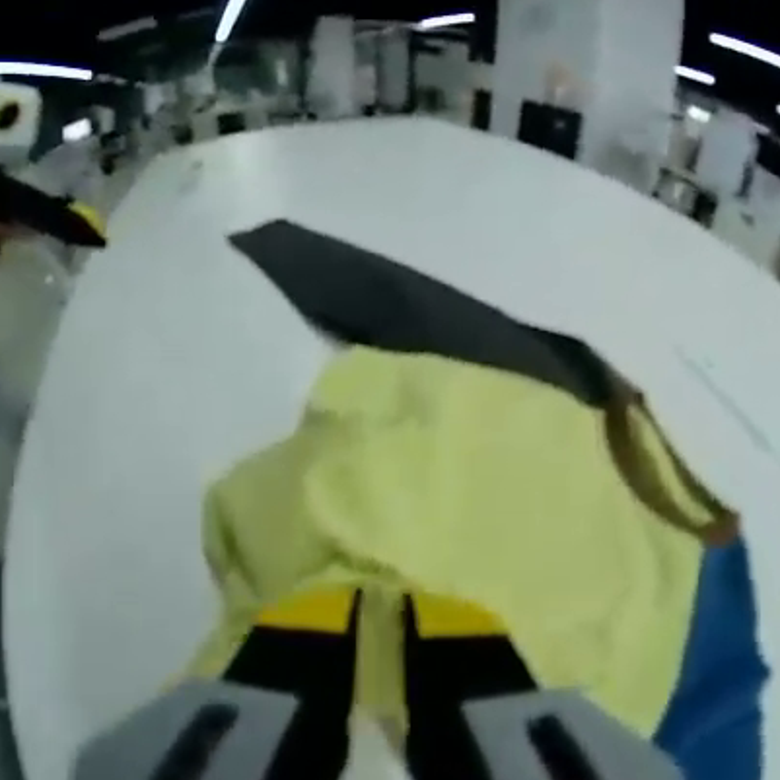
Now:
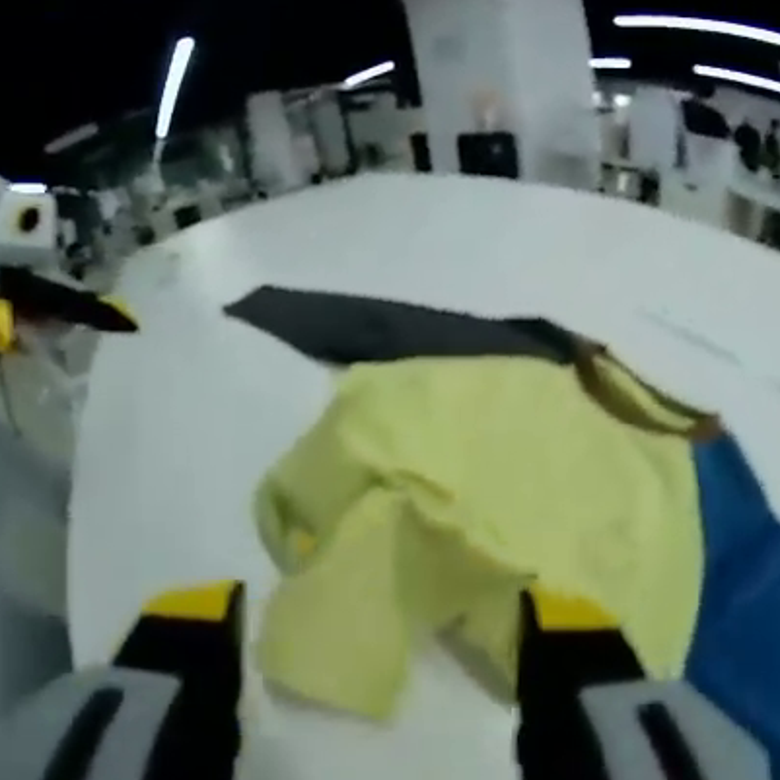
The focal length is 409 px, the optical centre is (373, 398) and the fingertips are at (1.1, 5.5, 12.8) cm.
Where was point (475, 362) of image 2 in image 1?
[493, 379]
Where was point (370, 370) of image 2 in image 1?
[372, 358]
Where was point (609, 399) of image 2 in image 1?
[633, 467]
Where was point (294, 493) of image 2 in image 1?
[241, 526]
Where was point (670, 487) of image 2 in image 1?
[666, 595]
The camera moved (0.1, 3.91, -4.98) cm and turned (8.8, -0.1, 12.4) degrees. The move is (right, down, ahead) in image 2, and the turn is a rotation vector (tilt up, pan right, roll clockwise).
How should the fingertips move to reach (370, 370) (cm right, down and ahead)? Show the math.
Match in image 1: (372, 358)
Lens distortion: small
Without the rotation = (372, 358) rotated by (-8.8, 0.1, -12.4) degrees = (371, 422)
Disparity in y = 422 - 370 = 52 px
Pixels from centre = 422 - 398 = 24 px
Depth = (focal length * move down - pixels from centre * move ahead) / disparity = (409 * 3.91 - 24 * (-4.98)) / 52 = (1599.19 - (-119.52)) / 52 = 1718.71 / 52 = 33.1 cm
Right of the camera = (x - centre x) * depth / focal length = (370 - 373) * 33.1 / 409 = -0.2 cm
Down from the camera = (y - centre y) * depth / focal length = (370 - 398) * 33.1 / 409 = -2.3 cm
From the fingertips = (right, down, depth) - fingertips = (-0.2, -2.3, 33.1) - (1.1, 5.5, 12.8) = (-1.3, -7.8, 20.3) cm
Between the fingers? no
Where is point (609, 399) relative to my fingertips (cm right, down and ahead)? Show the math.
Match in image 1: (633, 467)
Lens distortion: significant, but it mostly cancels in the depth
Without the rotation = (633, 467) rotated by (-8.8, 0.1, -12.4) degrees = (657, 473)
Disparity in y = 473 - 399 = 74 px
Pixels from centre = 473 - 398 = 75 px
Depth = (focal length * move down - pixels from centre * move ahead) / disparity = (409 * 3.91 - 75 * (-4.98)) / 74 = (1599.19 - (-373.5)) / 74 = 1972.69 / 74 = 26.7 cm
Right of the camera ≈ 17.5 cm
Down from the camera ≈ 0.1 cm
From the fingertips = (right, down, depth) - fingertips = (17.5, 0.1, 26.7) - (1.1, 5.5, 12.8) = (16.4, -5.4, 13.9) cm
Between the fingers? no
